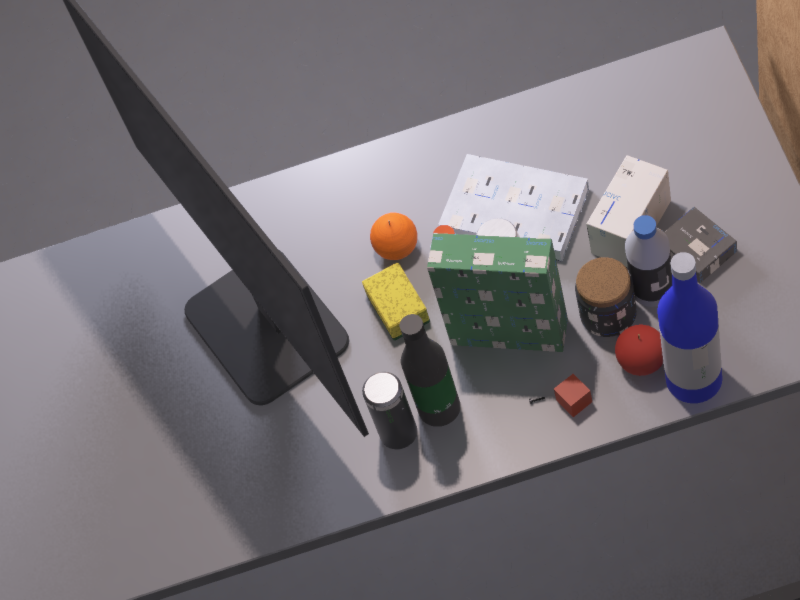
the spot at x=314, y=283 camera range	2.84 m
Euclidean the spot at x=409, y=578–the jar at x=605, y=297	0.89 m
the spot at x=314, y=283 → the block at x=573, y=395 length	0.44 m
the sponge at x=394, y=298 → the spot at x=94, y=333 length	0.45 m
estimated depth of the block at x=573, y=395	2.64 m
